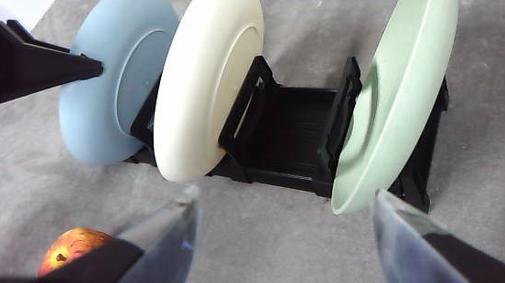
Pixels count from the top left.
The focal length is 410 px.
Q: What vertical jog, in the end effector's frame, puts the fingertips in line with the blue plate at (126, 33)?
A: 1.1 centimeters up.
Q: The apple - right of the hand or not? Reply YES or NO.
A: NO.
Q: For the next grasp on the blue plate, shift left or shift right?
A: Left.
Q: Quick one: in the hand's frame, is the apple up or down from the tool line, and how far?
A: 17.4 centimeters down.
